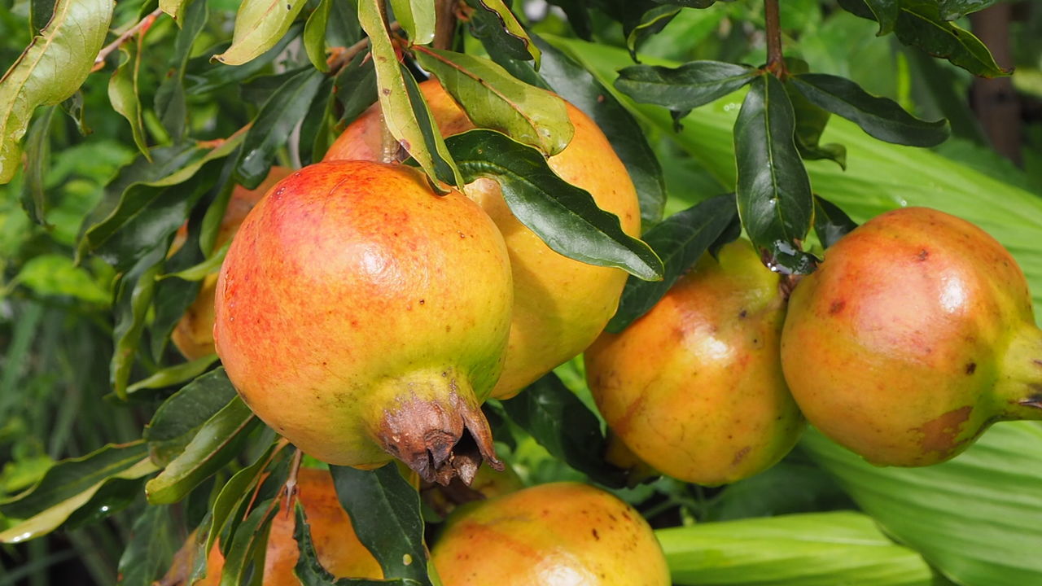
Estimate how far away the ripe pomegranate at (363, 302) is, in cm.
73.8
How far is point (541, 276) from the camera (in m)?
0.793
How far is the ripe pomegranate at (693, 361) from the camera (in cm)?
85.3
